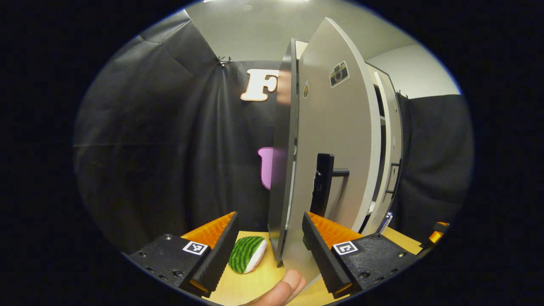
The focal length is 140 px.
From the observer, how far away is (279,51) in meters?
0.80

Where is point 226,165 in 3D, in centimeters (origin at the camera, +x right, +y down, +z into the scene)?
(-24.9, 7.2, 72.7)

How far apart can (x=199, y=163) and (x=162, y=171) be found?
0.25 meters

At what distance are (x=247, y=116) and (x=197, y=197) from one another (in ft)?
1.81

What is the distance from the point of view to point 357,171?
0.405ft

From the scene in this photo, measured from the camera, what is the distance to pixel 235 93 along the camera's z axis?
0.72m

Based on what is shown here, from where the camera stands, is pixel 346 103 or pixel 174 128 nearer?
pixel 346 103

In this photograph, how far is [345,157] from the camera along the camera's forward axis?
148 mm

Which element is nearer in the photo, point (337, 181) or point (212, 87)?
point (337, 181)

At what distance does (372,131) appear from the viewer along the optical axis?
0.336 ft

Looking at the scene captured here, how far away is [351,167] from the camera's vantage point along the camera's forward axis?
135 mm

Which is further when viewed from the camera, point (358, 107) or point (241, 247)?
point (241, 247)

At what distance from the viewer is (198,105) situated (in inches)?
21.75

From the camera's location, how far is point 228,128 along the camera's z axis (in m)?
0.72

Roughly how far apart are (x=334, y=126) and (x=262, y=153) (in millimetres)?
589

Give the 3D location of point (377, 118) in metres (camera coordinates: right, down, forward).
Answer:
(0.106, -0.040, 0.101)

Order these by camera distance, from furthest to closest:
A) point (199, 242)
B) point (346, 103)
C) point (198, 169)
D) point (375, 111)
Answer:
1. point (198, 169)
2. point (346, 103)
3. point (375, 111)
4. point (199, 242)

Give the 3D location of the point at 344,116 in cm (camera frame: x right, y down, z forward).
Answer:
(9.4, -5.4, 14.9)

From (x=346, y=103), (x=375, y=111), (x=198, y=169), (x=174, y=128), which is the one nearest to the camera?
(x=375, y=111)

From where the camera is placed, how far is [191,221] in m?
0.47

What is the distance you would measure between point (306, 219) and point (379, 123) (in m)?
0.13

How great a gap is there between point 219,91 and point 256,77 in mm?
250

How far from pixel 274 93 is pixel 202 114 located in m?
0.43
